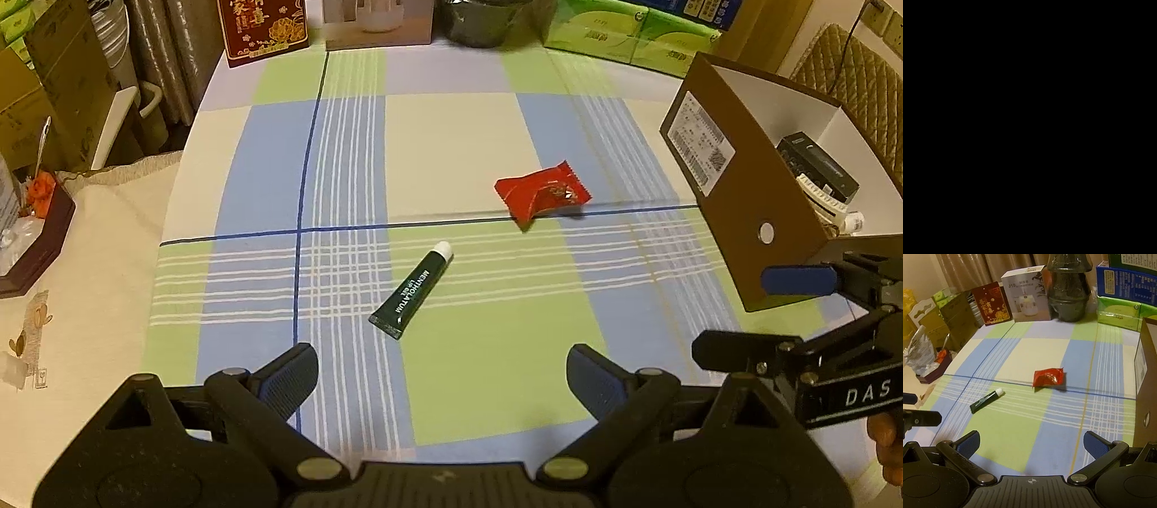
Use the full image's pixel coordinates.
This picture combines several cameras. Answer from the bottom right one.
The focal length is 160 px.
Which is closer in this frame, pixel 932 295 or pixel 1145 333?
pixel 1145 333

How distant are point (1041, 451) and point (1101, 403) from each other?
139mm

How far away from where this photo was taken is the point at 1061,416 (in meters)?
0.273

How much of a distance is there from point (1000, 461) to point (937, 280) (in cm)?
208.0

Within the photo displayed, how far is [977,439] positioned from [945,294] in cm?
141.7

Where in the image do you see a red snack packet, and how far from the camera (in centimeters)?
(1048, 380), 30.9 centimeters

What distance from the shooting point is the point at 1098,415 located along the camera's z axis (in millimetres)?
256

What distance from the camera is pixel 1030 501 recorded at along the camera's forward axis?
42 mm

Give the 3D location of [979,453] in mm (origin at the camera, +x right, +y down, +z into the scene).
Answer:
(-92, 128, 253)

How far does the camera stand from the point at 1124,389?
277 mm

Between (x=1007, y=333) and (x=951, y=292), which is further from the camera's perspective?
(x=951, y=292)

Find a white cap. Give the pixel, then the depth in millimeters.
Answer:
(999, 391), 330 millimeters

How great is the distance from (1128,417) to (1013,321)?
0.493 m

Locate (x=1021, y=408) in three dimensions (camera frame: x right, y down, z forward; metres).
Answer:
(-0.017, 0.053, 0.304)

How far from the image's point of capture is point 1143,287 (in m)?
0.286

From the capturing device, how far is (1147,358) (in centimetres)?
20.4

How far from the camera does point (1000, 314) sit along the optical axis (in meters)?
0.543

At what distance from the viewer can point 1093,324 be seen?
17.61 inches

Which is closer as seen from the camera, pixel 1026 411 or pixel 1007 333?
pixel 1026 411
